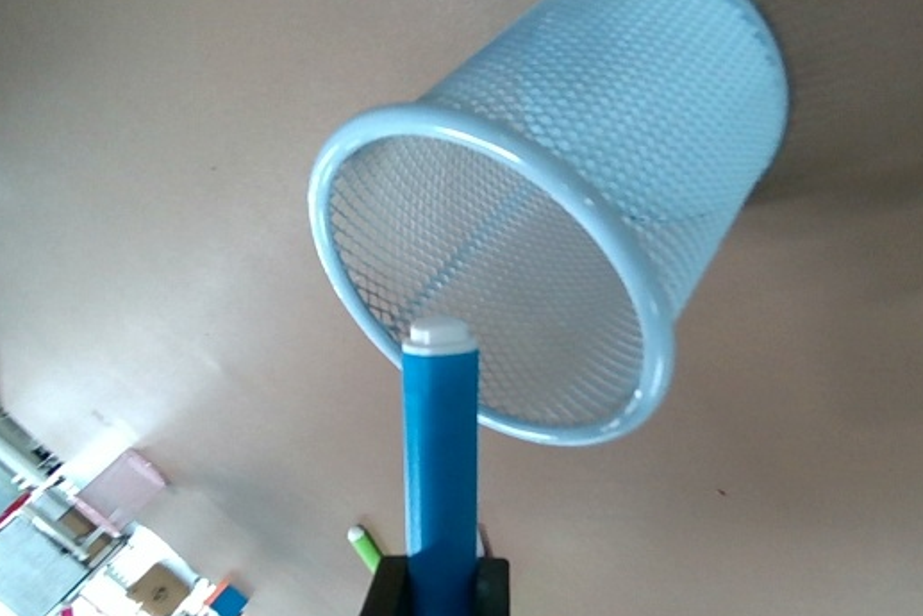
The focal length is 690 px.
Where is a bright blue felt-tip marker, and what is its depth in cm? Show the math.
Location: (440, 354)
Endpoints: (409, 546), (475, 546)
Apparent size = 475 - 409 = 66 px
True size ~ 1.3 cm
Distance = focal length * true size / apparent size = 690 * 1.3 / 66 = 13.6 cm
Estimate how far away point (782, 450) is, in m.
0.27
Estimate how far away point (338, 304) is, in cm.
38.0
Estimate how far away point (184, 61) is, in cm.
30.5
